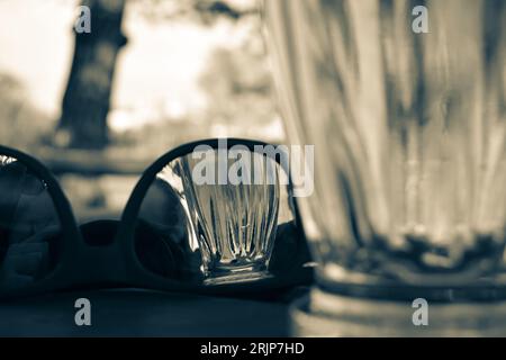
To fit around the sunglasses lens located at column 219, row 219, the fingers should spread 52 mm.
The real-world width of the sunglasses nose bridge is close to 16 mm.
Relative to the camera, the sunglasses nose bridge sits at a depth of 332 mm.
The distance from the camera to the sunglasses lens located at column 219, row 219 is 338 mm.
